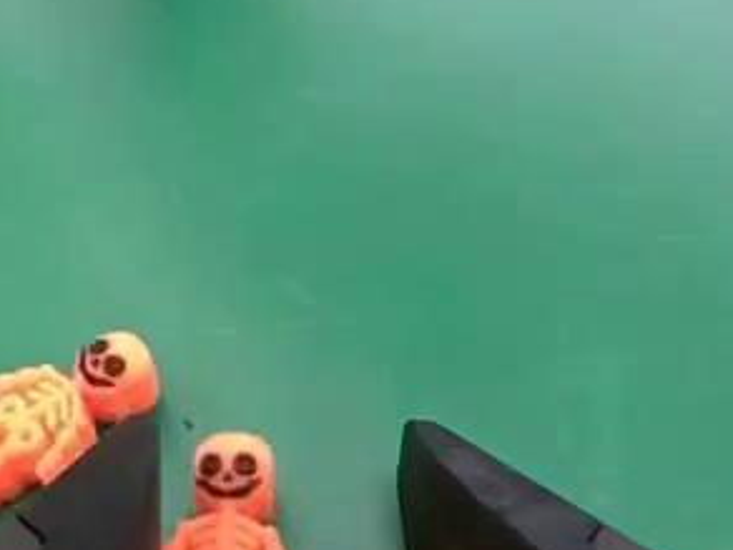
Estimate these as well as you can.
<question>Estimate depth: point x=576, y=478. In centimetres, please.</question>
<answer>It's roughly 12.5 centimetres from the lens.</answer>
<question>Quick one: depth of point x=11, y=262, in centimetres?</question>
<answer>Roughly 15.3 centimetres from the viewpoint.</answer>
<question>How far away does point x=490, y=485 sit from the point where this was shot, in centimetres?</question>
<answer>8.5 centimetres.</answer>
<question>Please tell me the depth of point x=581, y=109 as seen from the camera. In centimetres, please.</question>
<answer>I'd estimate 17.9 centimetres.</answer>
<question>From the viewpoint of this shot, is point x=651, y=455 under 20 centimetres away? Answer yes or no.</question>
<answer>Yes</answer>
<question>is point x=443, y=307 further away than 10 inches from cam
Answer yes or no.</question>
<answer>No</answer>
